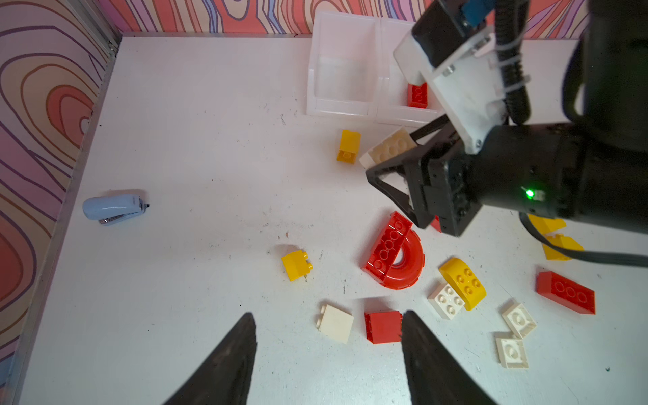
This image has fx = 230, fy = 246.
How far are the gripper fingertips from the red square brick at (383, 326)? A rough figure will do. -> about 22cm
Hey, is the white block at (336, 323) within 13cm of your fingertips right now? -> no
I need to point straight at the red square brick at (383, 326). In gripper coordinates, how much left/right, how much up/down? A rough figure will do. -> right by 7cm; down by 17cm
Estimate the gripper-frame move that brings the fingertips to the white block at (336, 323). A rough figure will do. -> right by 1cm; down by 17cm; forward by 13cm
